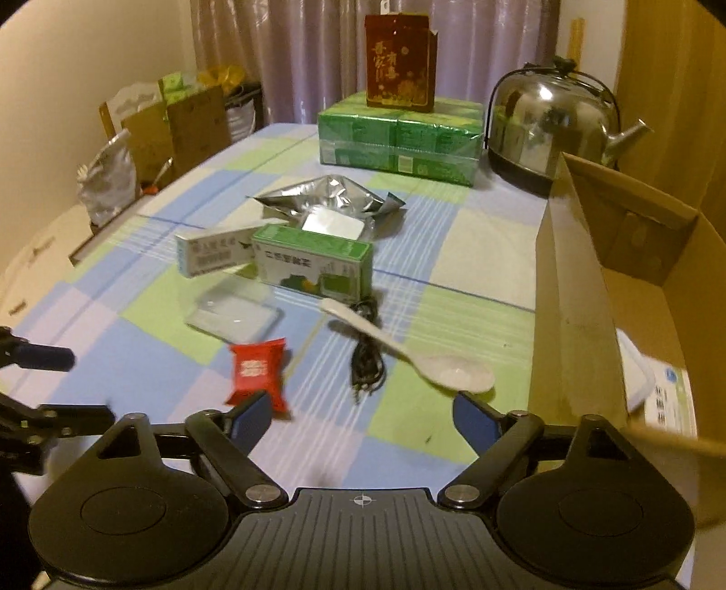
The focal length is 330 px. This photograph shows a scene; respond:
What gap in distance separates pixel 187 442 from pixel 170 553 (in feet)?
0.147

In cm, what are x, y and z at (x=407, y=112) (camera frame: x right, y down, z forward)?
(7.3, -32.1, 47.1)

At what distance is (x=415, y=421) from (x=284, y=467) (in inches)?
3.84

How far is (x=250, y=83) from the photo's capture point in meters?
1.327

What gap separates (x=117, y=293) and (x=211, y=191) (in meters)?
0.244

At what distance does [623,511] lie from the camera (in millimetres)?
39

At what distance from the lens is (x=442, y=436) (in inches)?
8.83

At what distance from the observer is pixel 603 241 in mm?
334

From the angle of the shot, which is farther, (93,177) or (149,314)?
(93,177)

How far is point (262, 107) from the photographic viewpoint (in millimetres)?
1443

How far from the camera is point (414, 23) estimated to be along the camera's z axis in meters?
0.360

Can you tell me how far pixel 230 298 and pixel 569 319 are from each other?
295 mm

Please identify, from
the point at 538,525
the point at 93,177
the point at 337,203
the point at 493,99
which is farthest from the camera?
the point at 93,177

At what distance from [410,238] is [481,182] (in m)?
0.217

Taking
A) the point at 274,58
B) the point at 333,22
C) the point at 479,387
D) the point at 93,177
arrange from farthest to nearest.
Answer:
1. the point at 274,58
2. the point at 333,22
3. the point at 93,177
4. the point at 479,387

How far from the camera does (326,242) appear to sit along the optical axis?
293mm

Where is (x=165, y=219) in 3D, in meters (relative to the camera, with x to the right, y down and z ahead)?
(-0.296, -0.144, 0.439)

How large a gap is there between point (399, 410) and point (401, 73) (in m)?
0.485

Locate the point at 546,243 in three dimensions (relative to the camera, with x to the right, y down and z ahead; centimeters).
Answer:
(19.1, -7.4, 31.0)

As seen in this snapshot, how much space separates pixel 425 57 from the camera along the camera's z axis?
40.0 centimetres

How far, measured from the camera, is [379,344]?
0.281 m

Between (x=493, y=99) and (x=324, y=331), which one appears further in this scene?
(x=493, y=99)

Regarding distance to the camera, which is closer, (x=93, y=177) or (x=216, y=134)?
(x=93, y=177)
